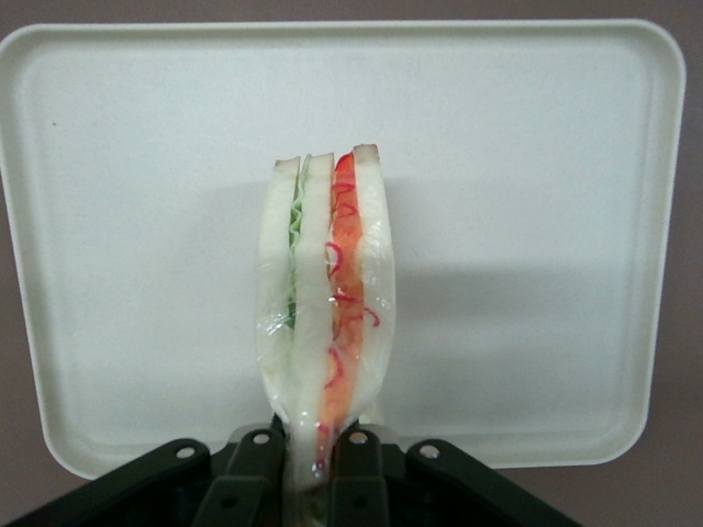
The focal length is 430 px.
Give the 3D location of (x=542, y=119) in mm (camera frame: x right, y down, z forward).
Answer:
(108, -87, 245)

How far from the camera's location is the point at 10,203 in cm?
24.4

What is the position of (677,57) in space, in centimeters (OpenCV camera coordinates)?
(18.0, -11.8, 23.7)

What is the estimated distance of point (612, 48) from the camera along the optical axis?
0.239 meters

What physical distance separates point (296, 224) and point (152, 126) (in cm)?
13.3

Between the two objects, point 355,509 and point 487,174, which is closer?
point 355,509

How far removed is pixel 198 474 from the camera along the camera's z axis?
106 millimetres

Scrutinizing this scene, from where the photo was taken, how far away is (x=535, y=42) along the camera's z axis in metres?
0.238

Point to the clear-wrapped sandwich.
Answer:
(325, 302)

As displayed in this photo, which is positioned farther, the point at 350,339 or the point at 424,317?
the point at 424,317

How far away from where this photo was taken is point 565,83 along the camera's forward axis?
24.2 cm

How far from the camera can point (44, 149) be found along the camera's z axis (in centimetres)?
24.1

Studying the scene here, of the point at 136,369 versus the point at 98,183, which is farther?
the point at 136,369

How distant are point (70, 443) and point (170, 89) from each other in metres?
0.230

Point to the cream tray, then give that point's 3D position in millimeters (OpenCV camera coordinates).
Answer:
[527,220], at (104, -30, 255)

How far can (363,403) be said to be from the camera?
0.448 ft

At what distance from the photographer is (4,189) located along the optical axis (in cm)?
24.1

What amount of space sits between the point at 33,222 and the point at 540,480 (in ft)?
1.181

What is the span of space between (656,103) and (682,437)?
0.216m
